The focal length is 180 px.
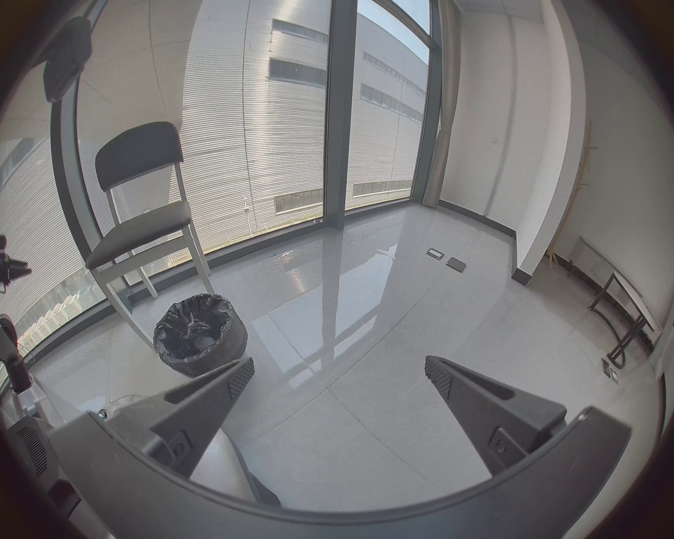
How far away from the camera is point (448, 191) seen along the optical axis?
213.6cm

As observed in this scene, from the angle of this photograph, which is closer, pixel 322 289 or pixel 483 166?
pixel 322 289

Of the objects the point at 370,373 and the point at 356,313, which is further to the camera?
the point at 356,313

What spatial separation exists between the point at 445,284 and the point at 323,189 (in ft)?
3.513

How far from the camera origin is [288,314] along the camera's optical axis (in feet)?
2.391

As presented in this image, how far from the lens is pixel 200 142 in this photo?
0.674 m

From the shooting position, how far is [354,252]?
112.8 centimetres

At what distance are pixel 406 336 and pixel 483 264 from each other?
0.999 metres

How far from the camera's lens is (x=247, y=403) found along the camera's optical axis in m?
0.438

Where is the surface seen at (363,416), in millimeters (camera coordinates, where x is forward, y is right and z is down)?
(434, 82, 426)

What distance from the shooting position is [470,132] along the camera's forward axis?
158.2 cm

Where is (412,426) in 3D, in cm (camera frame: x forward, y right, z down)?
(40.1, 22.4, 45.6)

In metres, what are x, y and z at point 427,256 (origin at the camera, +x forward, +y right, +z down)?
(1.149, 0.620, -0.088)

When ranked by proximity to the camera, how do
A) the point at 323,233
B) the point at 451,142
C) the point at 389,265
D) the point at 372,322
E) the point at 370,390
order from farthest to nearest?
the point at 451,142 → the point at 323,233 → the point at 389,265 → the point at 372,322 → the point at 370,390

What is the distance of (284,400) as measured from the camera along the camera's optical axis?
18.16 inches

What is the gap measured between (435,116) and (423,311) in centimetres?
237.3

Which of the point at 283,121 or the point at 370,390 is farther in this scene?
the point at 283,121

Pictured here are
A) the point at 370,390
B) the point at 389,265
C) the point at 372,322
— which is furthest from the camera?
the point at 389,265

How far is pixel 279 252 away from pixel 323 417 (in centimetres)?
90.8

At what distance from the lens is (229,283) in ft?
2.808

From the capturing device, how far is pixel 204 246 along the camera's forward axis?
0.935 m

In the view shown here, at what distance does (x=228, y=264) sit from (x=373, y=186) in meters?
1.499

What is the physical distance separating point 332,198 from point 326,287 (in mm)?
737
